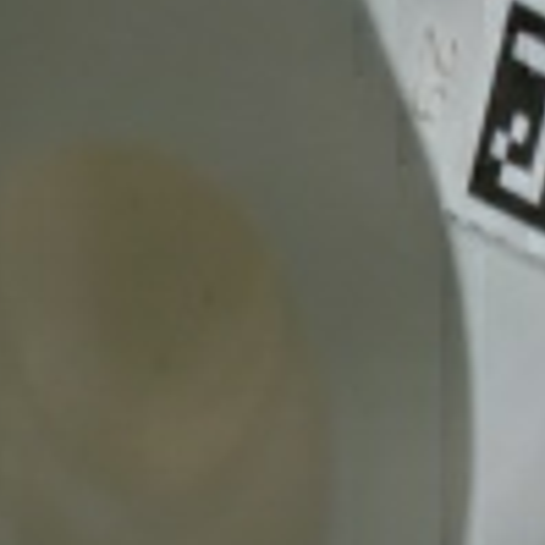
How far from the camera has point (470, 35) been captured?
0.463 feet

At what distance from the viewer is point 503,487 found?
159 mm

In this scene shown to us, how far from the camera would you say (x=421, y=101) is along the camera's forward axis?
14.3 cm

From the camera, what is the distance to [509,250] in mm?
149

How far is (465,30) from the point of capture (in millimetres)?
141

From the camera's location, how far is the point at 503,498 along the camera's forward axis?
16.0 cm

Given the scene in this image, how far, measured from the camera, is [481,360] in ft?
0.50
